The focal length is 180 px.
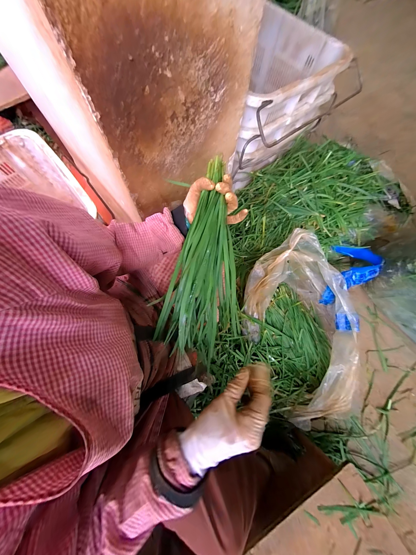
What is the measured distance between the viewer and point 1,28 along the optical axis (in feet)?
1.47

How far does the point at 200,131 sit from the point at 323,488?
863 mm

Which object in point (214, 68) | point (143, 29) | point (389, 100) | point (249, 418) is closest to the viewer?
point (249, 418)

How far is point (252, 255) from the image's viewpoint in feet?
2.76

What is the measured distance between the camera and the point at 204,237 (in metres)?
0.33

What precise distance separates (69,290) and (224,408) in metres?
0.23

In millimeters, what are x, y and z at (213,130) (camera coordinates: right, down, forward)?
(13, -365, 457)

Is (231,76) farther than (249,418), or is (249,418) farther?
(231,76)

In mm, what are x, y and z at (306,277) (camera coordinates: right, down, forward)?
(420, -1, 784)

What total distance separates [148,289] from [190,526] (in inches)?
18.12

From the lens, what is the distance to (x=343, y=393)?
603 mm

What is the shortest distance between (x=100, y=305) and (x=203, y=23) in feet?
1.50

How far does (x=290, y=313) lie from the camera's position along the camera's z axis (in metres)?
0.72

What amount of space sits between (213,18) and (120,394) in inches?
22.44

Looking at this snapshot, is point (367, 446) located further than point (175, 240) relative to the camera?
Yes

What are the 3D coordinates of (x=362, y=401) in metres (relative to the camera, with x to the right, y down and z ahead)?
(0.583, 0.467, 0.694)

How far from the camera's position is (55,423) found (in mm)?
175

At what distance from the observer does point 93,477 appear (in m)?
0.24

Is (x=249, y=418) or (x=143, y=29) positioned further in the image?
(x=143, y=29)

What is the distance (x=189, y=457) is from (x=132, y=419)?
0.08 metres

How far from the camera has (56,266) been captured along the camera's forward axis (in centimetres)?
18.9

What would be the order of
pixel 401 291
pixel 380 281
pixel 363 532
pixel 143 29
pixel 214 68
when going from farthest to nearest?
1. pixel 380 281
2. pixel 401 291
3. pixel 363 532
4. pixel 214 68
5. pixel 143 29

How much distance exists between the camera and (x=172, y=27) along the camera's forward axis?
0.868ft
